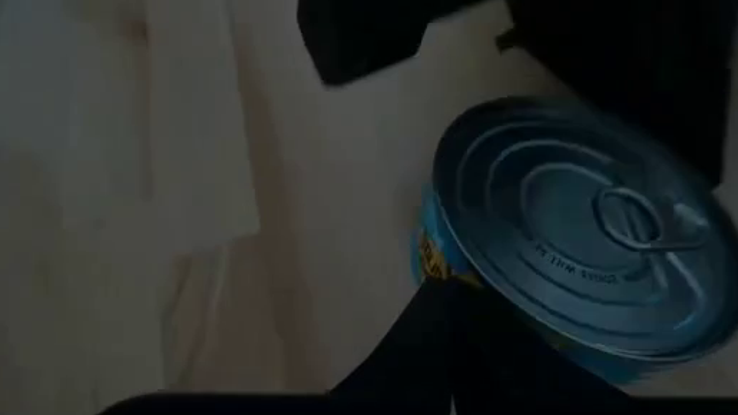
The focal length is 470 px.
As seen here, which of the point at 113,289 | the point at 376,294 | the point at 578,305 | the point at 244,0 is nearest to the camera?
the point at 578,305

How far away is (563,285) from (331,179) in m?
0.107

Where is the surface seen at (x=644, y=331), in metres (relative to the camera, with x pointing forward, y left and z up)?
(0.116, -0.072, -0.032)

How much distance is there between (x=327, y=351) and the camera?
169 millimetres

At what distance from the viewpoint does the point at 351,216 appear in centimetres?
18.8

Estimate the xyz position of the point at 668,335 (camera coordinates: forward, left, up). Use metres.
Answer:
(0.116, -0.078, -0.034)

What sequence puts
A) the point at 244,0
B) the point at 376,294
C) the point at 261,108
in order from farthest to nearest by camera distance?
the point at 244,0, the point at 261,108, the point at 376,294

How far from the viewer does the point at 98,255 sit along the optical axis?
209mm

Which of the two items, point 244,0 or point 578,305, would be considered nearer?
point 578,305

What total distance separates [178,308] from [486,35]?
177 millimetres

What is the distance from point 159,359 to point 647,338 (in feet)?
0.552

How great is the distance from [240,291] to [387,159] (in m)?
0.079

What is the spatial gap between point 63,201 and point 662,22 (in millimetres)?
249

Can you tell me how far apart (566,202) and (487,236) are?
0.089ft

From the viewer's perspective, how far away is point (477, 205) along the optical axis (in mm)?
129

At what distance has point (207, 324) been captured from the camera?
0.184 metres

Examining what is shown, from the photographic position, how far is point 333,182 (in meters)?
0.197

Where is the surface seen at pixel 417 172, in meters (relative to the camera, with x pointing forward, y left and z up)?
(0.189, -0.020, 0.014)

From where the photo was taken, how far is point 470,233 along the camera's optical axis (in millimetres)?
125

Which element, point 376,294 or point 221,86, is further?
point 221,86

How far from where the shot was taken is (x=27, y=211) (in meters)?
0.228

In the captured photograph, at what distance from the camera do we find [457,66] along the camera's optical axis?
20.6 cm
